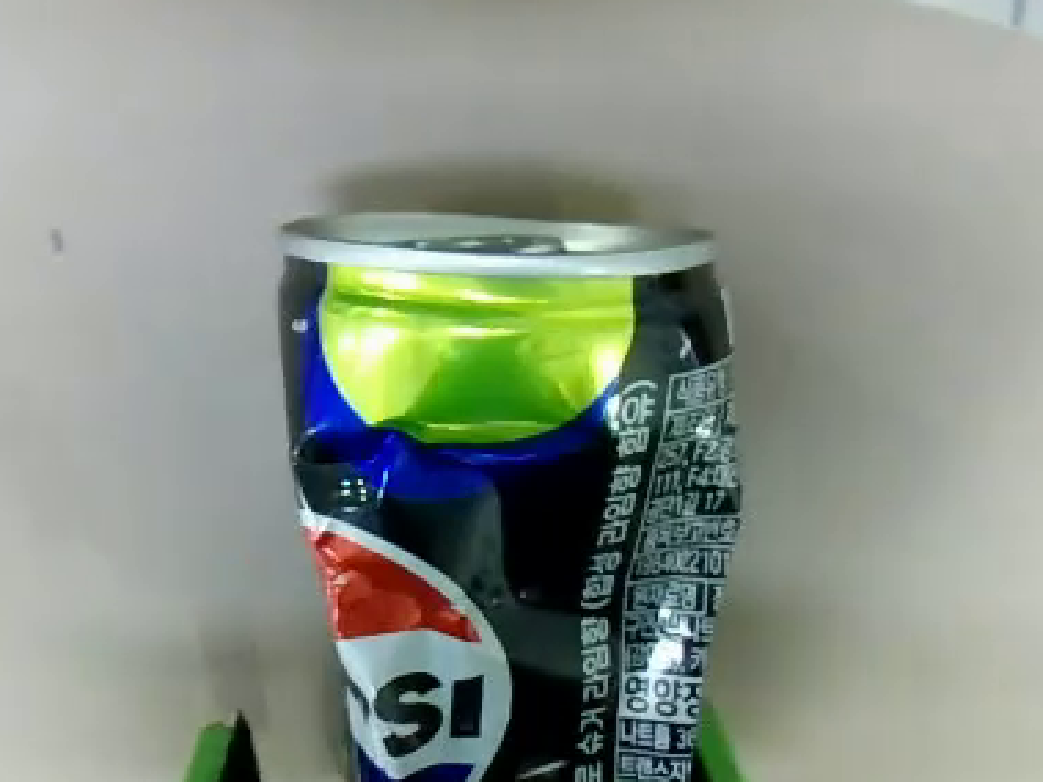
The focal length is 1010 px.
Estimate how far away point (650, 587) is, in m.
0.108
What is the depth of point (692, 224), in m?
0.134
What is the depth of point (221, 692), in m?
0.164
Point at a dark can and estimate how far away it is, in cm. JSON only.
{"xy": [510, 386], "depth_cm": 9.8}
